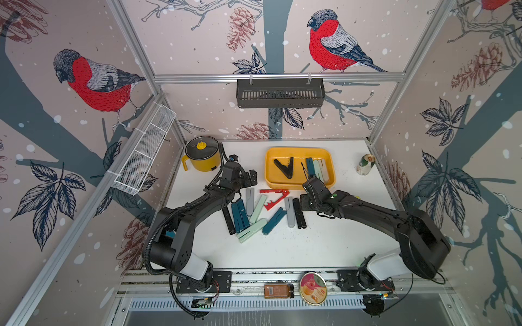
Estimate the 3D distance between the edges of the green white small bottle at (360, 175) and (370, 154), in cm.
12.2
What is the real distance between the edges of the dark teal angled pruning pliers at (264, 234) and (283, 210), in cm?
13.6
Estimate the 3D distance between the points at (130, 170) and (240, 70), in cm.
65.4
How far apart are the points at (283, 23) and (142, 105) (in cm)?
72.0
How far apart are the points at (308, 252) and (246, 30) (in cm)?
96.8
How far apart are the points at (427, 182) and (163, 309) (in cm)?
111.9
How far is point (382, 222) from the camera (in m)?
0.49
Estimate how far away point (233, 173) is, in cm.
71.3
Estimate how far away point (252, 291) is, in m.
0.73
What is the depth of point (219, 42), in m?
0.86
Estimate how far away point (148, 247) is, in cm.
40.5
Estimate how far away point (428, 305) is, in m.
0.71
